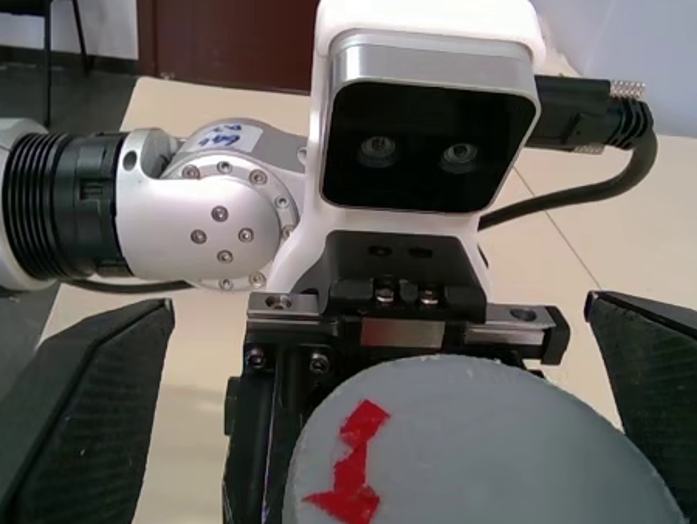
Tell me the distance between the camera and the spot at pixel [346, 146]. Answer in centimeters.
About 12.6 cm.
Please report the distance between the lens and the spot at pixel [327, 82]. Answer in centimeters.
About 11.9 cm.
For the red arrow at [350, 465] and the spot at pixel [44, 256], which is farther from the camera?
The spot at pixel [44, 256].
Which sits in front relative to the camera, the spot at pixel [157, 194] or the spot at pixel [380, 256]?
The spot at pixel [380, 256].
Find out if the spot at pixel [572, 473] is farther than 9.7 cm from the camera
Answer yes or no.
No.
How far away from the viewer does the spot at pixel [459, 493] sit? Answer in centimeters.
About 7.0 cm.
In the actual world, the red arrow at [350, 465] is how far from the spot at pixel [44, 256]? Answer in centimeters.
About 18.5 cm.
